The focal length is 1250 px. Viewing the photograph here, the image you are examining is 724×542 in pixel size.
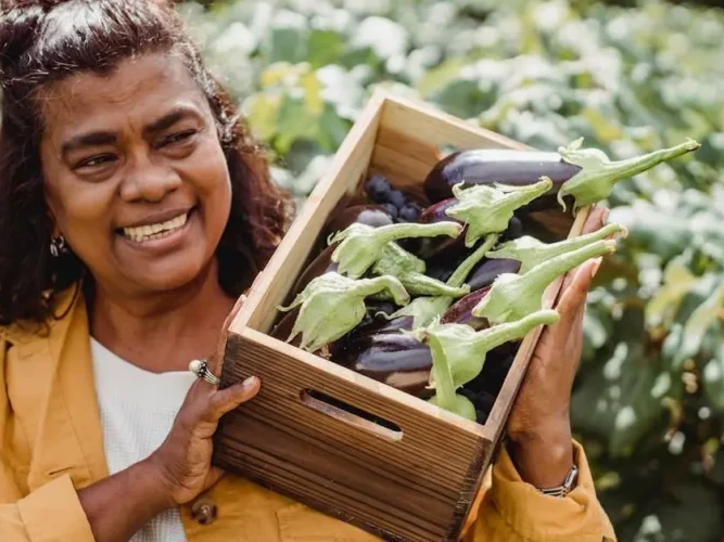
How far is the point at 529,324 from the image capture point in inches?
69.6

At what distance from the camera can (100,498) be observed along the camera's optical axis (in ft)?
7.10

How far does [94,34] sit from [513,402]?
95cm

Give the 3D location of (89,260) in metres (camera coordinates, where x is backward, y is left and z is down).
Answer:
(-2.29, 0.50, -0.02)

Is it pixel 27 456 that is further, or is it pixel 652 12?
pixel 652 12

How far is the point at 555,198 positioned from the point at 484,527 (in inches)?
22.9

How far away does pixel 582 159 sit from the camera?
2.10 meters

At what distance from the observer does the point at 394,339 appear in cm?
187

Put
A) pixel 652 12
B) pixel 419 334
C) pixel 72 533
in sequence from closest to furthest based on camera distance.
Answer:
pixel 419 334, pixel 72 533, pixel 652 12

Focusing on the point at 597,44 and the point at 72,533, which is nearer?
the point at 72,533

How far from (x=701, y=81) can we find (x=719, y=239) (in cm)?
95

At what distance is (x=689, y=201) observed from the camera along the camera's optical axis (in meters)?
2.64

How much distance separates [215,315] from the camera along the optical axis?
2.50 m

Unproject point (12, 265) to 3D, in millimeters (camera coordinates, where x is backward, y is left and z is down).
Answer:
(-2510, 705, -12)

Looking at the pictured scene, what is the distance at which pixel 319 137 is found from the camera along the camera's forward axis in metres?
2.84

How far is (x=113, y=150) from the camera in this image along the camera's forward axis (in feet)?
7.04

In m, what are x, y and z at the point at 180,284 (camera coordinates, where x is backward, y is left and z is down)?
(-2.26, 0.33, 0.02)

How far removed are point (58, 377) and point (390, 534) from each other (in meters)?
0.73

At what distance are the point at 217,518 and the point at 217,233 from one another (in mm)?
514

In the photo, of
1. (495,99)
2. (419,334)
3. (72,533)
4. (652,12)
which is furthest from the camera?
(652,12)

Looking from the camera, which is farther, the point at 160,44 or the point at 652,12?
the point at 652,12

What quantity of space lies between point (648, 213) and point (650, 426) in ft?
1.46

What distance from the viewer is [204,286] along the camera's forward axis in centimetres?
250
